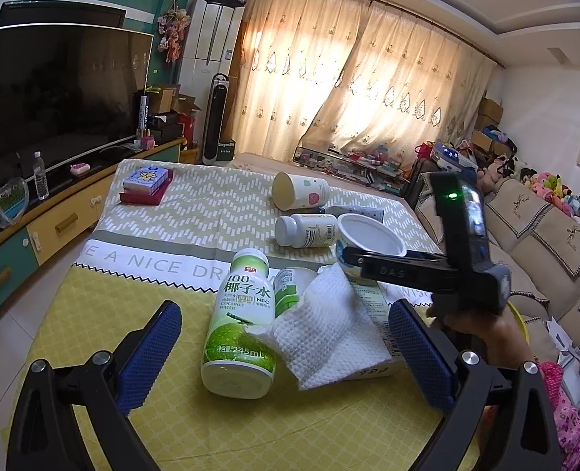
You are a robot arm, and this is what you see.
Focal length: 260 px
* **distance from pixel column 356, row 86 to the white paper towel at pixel column 326, row 334 (m):** 2.9
* **distance from the pill bottle at pixel column 305, row 230 to pixel column 241, row 36 (m):** 2.9
* **distance from pixel column 106, row 304 to the yellow patterned tablecloth at pixel column 184, row 217 (m):** 0.2
* **distance from pixel column 277, row 117 to pixel column 479, row 91 (m):** 2.5
